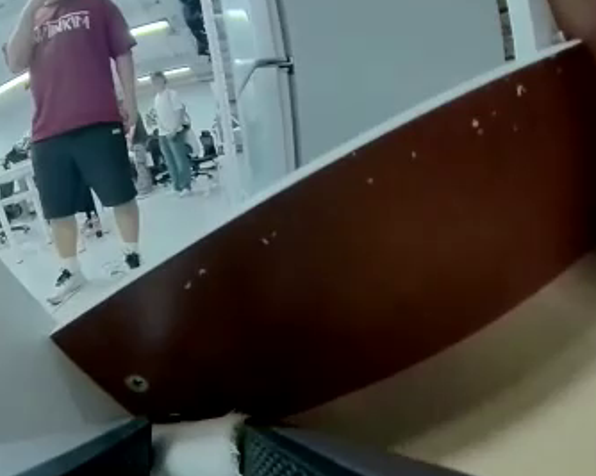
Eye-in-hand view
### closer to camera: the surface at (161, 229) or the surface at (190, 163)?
The surface at (161, 229).

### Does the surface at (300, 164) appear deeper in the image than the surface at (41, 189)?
No.

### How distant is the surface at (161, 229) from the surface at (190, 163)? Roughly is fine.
Roughly 177 cm.

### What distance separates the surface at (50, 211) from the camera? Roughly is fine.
Roughly 86 cm.

